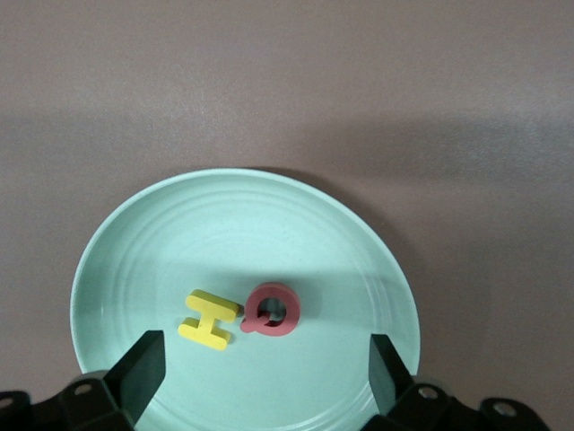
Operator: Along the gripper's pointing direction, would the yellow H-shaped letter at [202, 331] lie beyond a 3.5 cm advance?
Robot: yes
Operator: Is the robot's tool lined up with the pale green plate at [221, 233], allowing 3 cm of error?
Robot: no
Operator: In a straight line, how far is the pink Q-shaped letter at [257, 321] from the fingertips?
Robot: approximately 4.2 cm
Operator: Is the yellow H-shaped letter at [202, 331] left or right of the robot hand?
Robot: left
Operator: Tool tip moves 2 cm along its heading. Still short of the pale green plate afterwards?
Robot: yes
